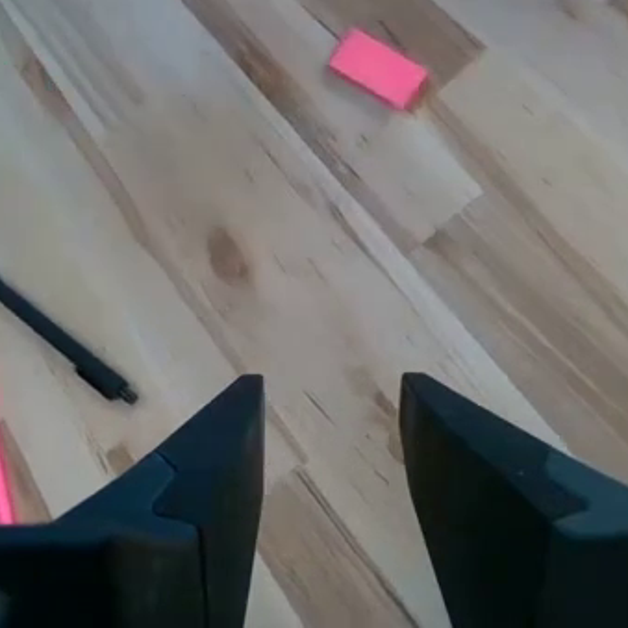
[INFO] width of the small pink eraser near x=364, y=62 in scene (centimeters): 2.1
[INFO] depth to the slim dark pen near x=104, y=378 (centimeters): 30.2
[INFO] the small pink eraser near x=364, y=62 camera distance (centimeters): 28.2
